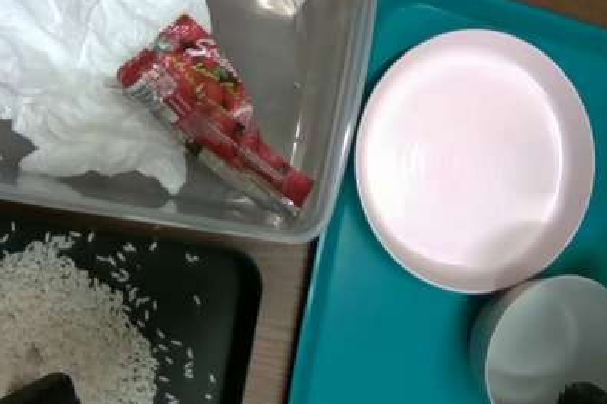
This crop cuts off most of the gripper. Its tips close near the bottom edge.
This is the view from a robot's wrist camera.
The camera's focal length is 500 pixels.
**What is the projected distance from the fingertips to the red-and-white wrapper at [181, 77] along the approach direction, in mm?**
Estimated 230 mm.

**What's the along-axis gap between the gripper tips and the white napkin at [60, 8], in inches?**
9.5 in in the pointing direction.

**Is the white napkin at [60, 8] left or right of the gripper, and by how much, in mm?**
It comes to 150 mm to the left.

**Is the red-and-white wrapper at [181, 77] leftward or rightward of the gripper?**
Left!

